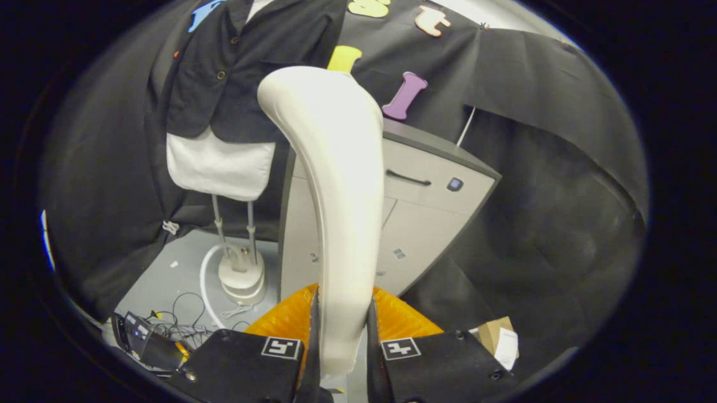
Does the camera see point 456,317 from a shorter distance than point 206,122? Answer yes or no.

no

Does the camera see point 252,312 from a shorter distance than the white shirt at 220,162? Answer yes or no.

no

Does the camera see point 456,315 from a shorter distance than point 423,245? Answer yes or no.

no

